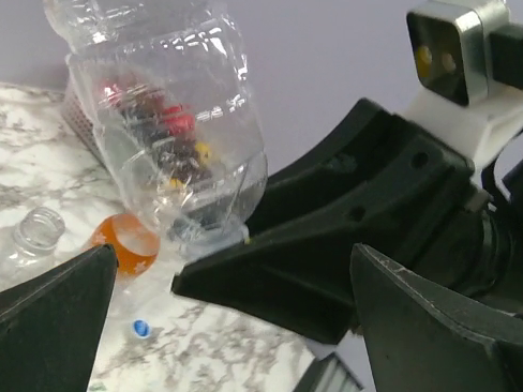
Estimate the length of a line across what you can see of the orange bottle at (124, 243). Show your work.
Real size ≈ 6.0 cm
Endpoints: (103, 223), (149, 266)
Size in pixels = √((149 - 103)² + (266 - 223)²) = 63 px
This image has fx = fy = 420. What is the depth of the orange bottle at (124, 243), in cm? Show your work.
Distance from the camera = focal length · real size / size in pixels = 420 · 6.0 / 63 = 40.0 cm
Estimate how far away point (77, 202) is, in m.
0.644
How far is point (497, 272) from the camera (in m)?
0.212
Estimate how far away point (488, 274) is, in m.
0.208
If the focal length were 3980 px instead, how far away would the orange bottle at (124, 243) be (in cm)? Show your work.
Distance from the camera = focal length · real size / size in pixels = 3980 · 6.0 / 63 = 379.0 cm
